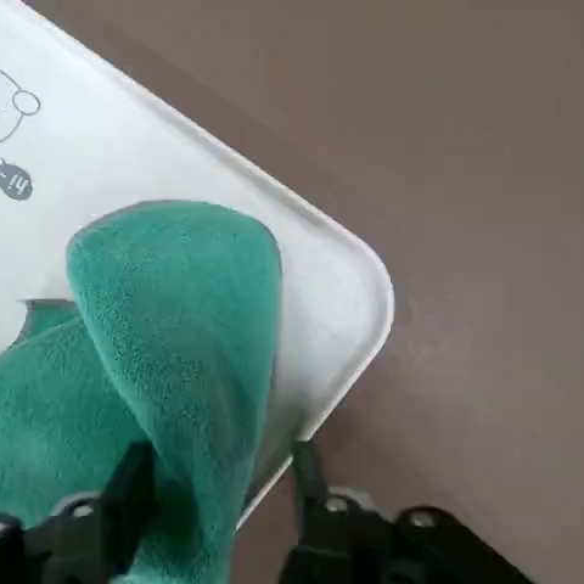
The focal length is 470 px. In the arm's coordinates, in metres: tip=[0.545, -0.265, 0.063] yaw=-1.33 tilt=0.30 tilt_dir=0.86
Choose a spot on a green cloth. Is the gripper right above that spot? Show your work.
Green cloth: pixel (183, 315)
Spot straight below the gripper: (225, 459)
Error right in the picture ≈ -0.015 m
Error up in the picture ≈ 0.048 m
Picture right, in the arm's axes = (cos(yaw), sin(yaw)) = (cos(-1.33), sin(-1.33)) = (0.238, -0.971)
Picture up, in the arm's axes = (-sin(yaw), cos(yaw)) = (0.971, 0.238)
Move = error right × picture right + error up × picture up = -0.015 × (0.238, -0.971) + 0.048 × (0.971, 0.238) = (0.043, 0.026) m
New position = tip + move = (0.545, -0.265) + (0.043, 0.026) = (0.588, -0.239) m
Length of the move = √(0.043² + 0.026²) = 0.050 m
Lined up (within 0.02 m)? 0.050 ≥ 0.02, so no
